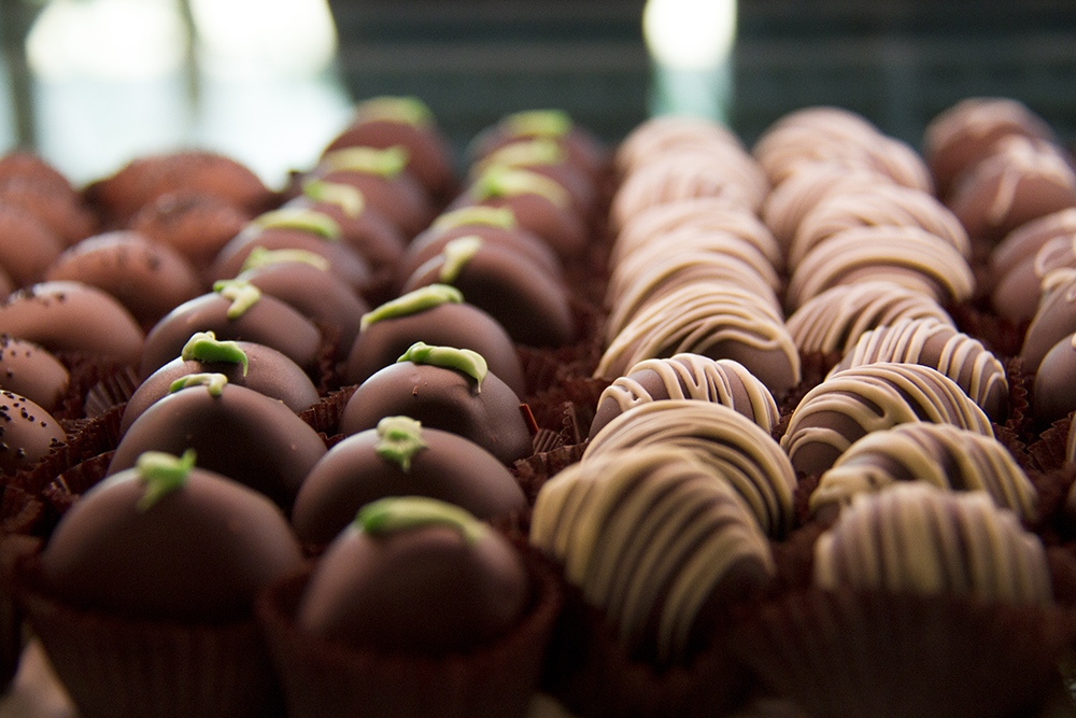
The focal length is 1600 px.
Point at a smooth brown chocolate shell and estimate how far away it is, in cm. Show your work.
Position in the image: (388, 477)
Edges: (296, 496), (509, 473)
Size in the image = √((509 - 296)² + (496 - 473)²) = 214 px
Real size ≈ 3.0 cm
Depth = focal length · real size / size in the image = 1600 · 3.0 / 214 = 22.4 cm
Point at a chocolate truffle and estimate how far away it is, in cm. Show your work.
Position in the image: (169, 545)
Edges: (42, 551), (294, 538)
Size in the image = √((294 - 42)² + (551 - 538)²) = 252 px
Real size ≈ 3.3 cm
Depth = focal length · real size / size in the image = 1600 · 3.3 / 252 = 21.0 cm
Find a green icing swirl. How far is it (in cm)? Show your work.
Position in the image: (416, 517)
Edges: (357, 515), (484, 524)
Size in the image = √((484 - 357)² + (524 - 515)²) = 127 px
Real size ≈ 1.6 cm
Depth = focal length · real size / size in the image = 1600 · 1.6 / 127 = 20.2 cm
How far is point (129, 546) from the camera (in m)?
0.20
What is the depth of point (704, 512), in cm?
21.1
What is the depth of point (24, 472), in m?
0.25
